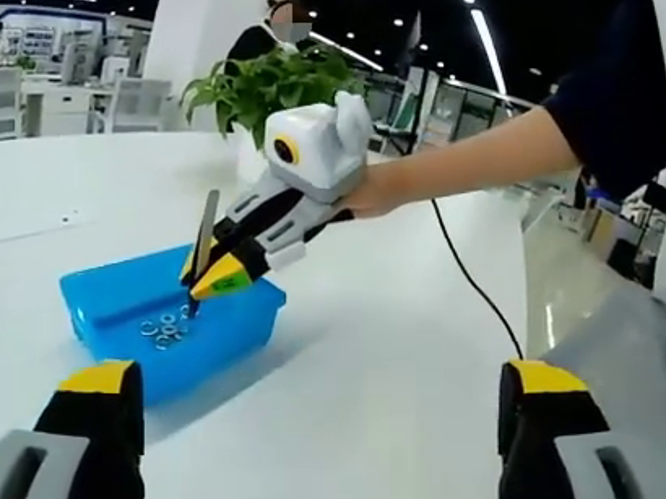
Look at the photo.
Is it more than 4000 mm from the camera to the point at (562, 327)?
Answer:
No
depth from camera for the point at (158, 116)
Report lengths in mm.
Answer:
2333 mm from the camera.
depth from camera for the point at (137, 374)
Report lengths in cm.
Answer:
About 10 cm from the camera.
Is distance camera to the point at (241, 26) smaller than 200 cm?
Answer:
No
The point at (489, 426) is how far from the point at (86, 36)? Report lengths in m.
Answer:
The distance is about 6.65 m.
